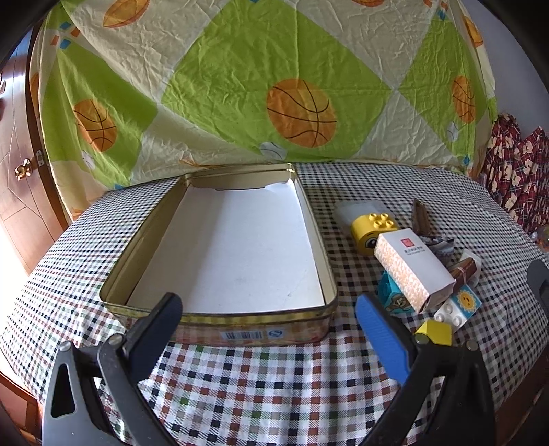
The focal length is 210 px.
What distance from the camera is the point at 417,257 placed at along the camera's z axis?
141mm

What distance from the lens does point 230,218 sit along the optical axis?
30.0 cm

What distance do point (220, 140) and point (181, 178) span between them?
0.165 metres

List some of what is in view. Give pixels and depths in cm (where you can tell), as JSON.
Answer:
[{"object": "wooden door", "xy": [15, 178]}, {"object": "tin", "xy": [237, 331], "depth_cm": 13.3}, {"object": "blue block", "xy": [391, 296], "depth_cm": 15.1}]

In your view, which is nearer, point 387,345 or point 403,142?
point 387,345

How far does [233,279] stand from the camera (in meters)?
0.206

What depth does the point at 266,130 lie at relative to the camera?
1.373 feet

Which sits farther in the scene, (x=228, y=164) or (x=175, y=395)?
(x=228, y=164)

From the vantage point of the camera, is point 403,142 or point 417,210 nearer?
point 417,210

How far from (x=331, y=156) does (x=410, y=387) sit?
503 millimetres

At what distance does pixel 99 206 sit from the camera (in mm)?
417

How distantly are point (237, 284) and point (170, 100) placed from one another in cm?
42.4

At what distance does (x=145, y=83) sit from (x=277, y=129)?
0.330 m

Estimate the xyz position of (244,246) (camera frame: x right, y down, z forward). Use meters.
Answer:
(-0.028, 0.014, 0.248)

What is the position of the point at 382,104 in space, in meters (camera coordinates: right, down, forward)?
(0.271, -0.308, 0.374)

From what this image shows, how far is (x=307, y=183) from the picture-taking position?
0.400m

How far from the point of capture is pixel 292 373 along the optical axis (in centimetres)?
13.2

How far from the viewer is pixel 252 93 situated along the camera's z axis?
36.4cm
